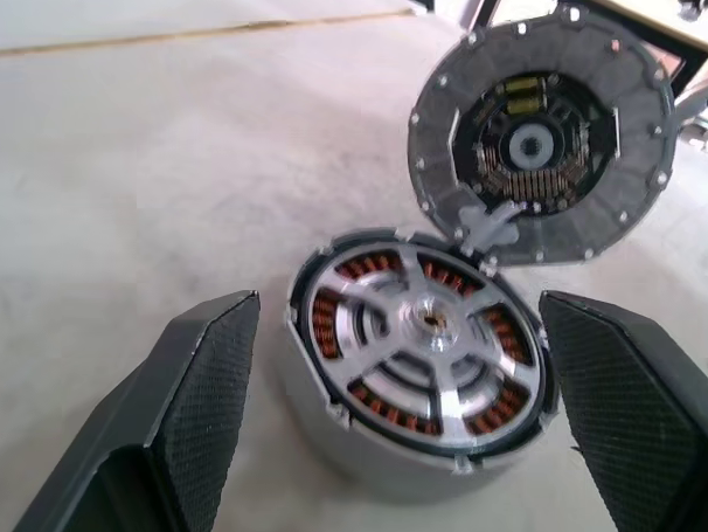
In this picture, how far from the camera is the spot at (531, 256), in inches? 6.8 inches.
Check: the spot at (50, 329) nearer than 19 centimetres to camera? Yes.
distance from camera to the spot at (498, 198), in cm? 17.1 centimetres.
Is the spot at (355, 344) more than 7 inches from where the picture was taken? No.
